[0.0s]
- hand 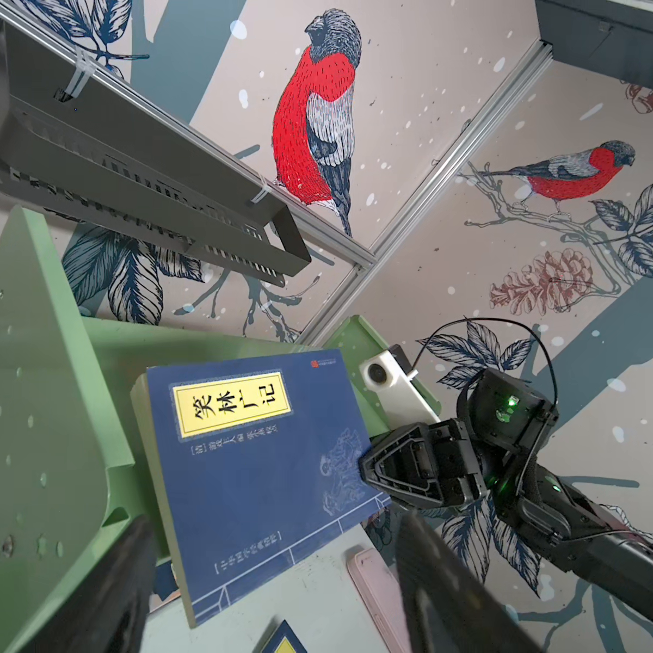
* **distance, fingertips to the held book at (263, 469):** 16.4 cm
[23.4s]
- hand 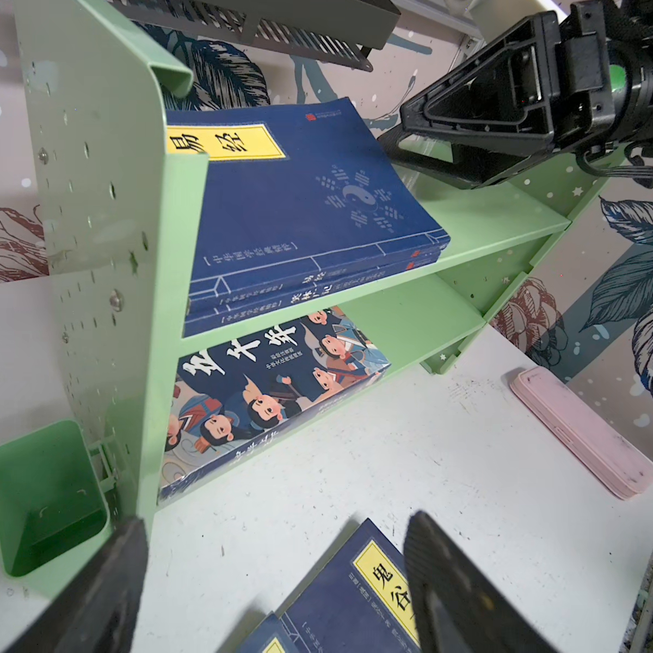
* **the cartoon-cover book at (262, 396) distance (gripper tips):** 19.6 cm
